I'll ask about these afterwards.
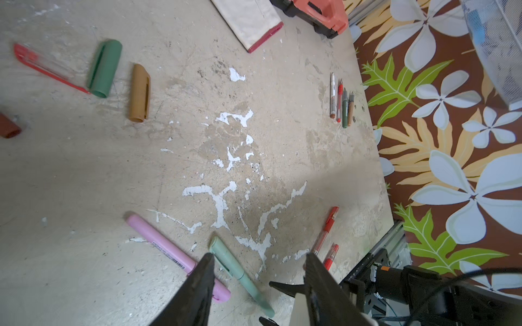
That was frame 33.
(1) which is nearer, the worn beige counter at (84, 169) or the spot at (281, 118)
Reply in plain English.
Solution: Of the worn beige counter at (84, 169) and the spot at (281, 118), the lower depth value goes to the worn beige counter at (84, 169).
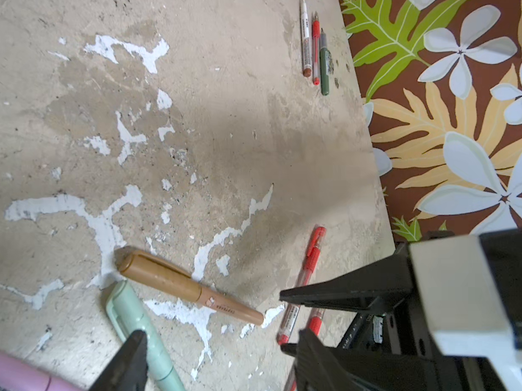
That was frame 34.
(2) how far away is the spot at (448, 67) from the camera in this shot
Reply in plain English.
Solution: The range from the camera to the spot at (448, 67) is 611 mm.
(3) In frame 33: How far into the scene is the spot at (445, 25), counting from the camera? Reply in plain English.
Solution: The spot at (445, 25) sits 528 mm from the camera.
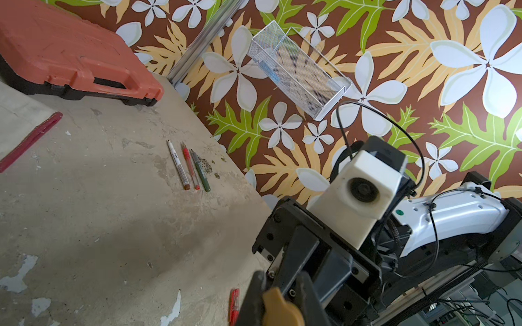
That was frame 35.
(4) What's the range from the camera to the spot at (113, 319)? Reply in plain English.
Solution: The image puts the spot at (113, 319) at a depth of 260 mm.
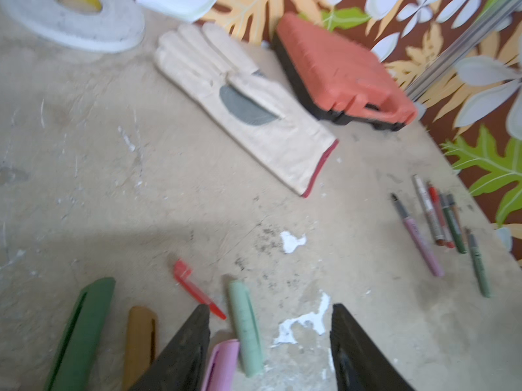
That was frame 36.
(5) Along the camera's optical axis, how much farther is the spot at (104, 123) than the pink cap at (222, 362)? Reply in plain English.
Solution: From the viewpoint, the spot at (104, 123) is farther than the pink cap at (222, 362) by approximately 52 mm.
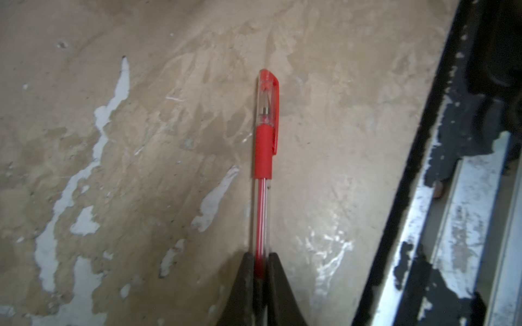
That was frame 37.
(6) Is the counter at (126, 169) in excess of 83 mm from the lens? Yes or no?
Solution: Yes
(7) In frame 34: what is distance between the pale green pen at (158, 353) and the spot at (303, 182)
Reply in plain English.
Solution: The real-world distance between the pale green pen at (158, 353) and the spot at (303, 182) is approximately 250 mm.
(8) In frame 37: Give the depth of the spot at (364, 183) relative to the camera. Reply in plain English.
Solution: The depth of the spot at (364, 183) is 106 mm.
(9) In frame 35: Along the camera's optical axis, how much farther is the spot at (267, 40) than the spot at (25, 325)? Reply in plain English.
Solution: The spot at (267, 40) is farther from the camera than the spot at (25, 325) by 441 mm.
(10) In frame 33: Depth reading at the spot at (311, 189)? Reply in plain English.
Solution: Seen from the camera, the spot at (311, 189) lies at a depth of 357 mm.
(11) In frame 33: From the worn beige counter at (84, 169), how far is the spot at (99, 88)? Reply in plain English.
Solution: The segment joining the worn beige counter at (84, 169) and the spot at (99, 88) has a length of 70 mm.
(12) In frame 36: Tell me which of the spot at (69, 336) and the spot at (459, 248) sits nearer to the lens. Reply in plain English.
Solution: Of the spot at (69, 336) and the spot at (459, 248), the camera is closer to the spot at (69, 336).
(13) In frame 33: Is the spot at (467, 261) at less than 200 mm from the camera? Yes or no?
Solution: No
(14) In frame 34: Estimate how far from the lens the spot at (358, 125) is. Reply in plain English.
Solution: The depth of the spot at (358, 125) is 584 mm.
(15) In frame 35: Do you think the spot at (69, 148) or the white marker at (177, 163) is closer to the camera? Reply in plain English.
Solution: Between the spot at (69, 148) and the white marker at (177, 163), the one closer to the camera is the spot at (69, 148).
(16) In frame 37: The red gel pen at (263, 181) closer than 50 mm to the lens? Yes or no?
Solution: No
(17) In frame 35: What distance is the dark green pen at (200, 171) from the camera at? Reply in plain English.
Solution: In camera coordinates, the dark green pen at (200, 171) has a depth of 551 mm.
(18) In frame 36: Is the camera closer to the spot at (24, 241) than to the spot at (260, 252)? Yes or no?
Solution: Yes
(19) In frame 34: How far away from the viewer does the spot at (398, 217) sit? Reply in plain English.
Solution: The z-distance from the camera to the spot at (398, 217) is 710 mm.
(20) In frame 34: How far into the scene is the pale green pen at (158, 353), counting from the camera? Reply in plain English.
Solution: From the lens, the pale green pen at (158, 353) is about 159 mm away.
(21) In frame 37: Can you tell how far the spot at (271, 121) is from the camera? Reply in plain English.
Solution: Looking through the camera, the spot at (271, 121) is about 107 mm away.
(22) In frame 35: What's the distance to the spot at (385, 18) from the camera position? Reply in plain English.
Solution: The depth of the spot at (385, 18) is 613 mm.
